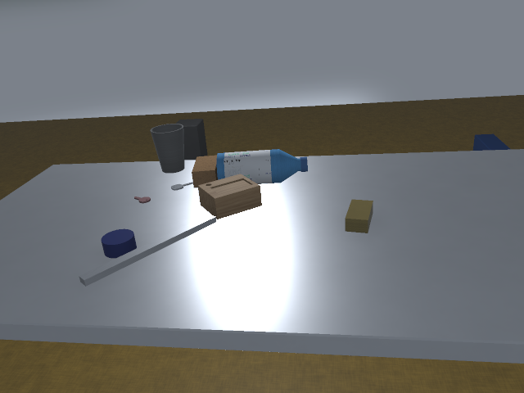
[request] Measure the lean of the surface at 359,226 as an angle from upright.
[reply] 0°.
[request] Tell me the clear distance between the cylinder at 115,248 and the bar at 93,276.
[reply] 1 cm.
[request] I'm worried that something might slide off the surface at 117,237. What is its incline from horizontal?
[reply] 0°.
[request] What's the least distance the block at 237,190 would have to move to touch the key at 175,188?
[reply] 10 cm.
